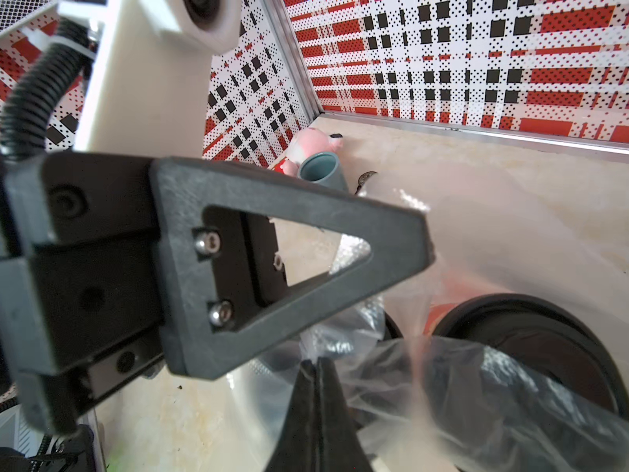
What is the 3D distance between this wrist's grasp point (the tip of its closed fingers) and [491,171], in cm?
43.5

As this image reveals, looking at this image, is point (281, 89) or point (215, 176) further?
point (281, 89)

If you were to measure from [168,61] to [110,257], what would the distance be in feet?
0.219

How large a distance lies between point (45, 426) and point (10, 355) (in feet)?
0.060

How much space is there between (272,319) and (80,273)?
0.167 feet

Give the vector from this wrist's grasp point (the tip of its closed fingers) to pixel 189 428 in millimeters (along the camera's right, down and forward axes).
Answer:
(-165, 187, 254)

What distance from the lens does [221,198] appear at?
77 millimetres

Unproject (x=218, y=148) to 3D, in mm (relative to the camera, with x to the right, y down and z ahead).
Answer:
(-229, -194, 626)

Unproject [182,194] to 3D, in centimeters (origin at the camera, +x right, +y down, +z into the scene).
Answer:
(-3.8, -1.1, 7.7)

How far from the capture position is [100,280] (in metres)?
0.070

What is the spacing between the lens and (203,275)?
0.080 metres

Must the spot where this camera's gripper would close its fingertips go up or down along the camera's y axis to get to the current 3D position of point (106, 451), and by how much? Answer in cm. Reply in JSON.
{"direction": "down", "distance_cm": 23.3}

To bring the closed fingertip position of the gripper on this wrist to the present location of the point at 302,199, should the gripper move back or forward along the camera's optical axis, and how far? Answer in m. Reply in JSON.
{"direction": "back", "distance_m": 0.020}

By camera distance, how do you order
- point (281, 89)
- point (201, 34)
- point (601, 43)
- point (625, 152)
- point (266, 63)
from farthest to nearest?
point (281, 89), point (266, 63), point (625, 152), point (601, 43), point (201, 34)

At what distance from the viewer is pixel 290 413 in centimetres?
7.5

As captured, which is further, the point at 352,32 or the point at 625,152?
the point at 352,32

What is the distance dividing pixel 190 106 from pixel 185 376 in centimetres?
9.5

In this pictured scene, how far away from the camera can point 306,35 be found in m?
0.608

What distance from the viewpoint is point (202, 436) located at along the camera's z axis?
338mm

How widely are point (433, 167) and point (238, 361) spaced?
1.498ft

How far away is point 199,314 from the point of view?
83 millimetres

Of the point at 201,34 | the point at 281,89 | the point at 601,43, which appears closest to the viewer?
the point at 201,34

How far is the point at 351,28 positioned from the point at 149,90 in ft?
1.875

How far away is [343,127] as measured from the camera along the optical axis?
63.6 centimetres

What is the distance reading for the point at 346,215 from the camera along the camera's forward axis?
75mm

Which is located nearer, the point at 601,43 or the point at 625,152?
the point at 601,43

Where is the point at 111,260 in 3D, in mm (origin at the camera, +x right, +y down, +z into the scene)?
(-56, 6, 73)
